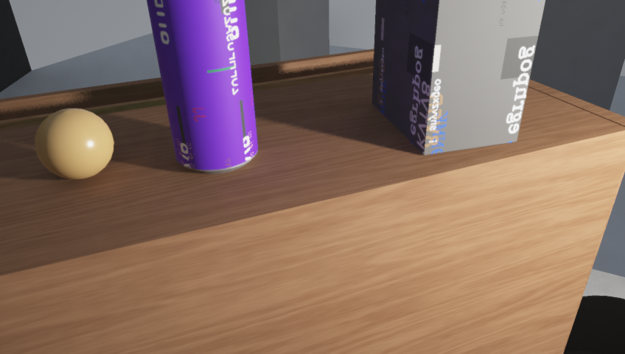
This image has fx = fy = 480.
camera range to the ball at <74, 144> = 27.2cm
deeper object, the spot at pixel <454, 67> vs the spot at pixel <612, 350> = the spot at pixel <612, 350>
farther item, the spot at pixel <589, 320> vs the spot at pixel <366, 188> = the spot at pixel <589, 320>
